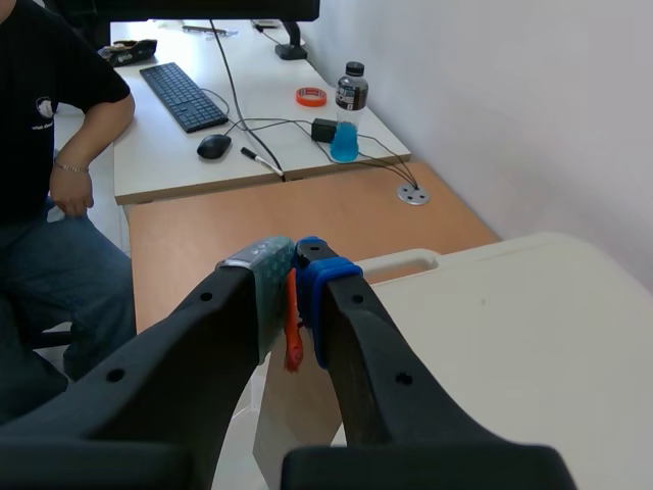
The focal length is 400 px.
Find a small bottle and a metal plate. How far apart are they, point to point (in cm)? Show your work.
Small bottle: at (352, 86), depth ≈ 82.6 cm
Metal plate: at (418, 196), depth ≈ 90.1 cm
Gap across the image ≈ 26.8 cm
Depth gap = 90.1 - 82.6 = 7.5 cm
Straight-line distance = √(gap across the image² + depth gap²) = √(26.8² + 7.5²) = 27.8 cm
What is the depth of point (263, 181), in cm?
89.9
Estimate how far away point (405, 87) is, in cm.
101.1
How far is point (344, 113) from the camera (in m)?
0.887
